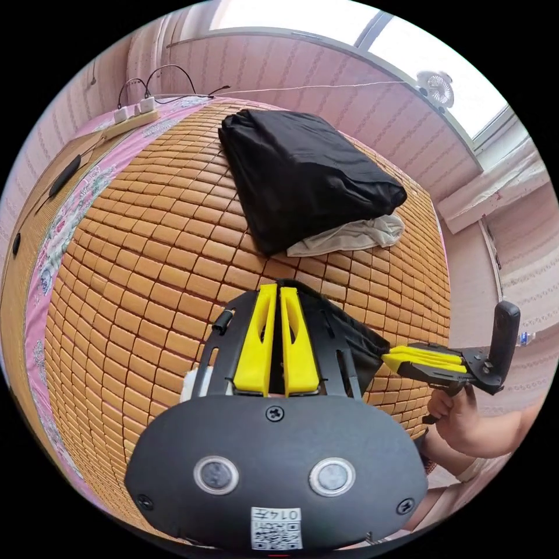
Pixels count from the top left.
**Question:** Does the camera see the point at [345, 189] from a shorter distance than the point at [403, 404]? Answer in JSON.
**Answer:** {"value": true}

**Question:** I'd like the distance from the camera to the point at [409, 282]. Answer in cm. Answer in JSON.
**Answer:** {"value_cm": 31.3}

**Question:** Tell me if the point at [246, 211] is beyond 40 centimeters from the camera. Answer in JSON.
**Answer:** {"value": false}

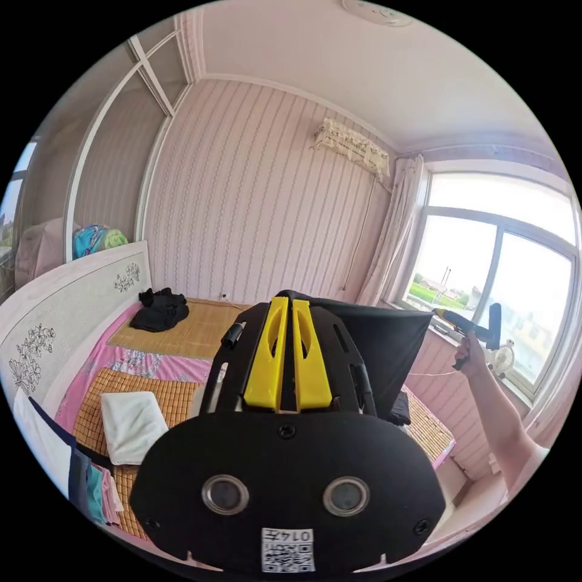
**Question:** Does the camera see the point at [344, 180] from a shorter distance than the point at [398, 276]? Answer in JSON.
**Answer:** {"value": true}

**Question:** I'd like the distance from the camera to the point at [242, 232]. Answer in cm. Answer in JSON.
**Answer:** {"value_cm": 202.0}

**Question:** Tell me if the point at [240, 245] is beyond 84 centimeters from the camera. Answer in JSON.
**Answer:** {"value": true}

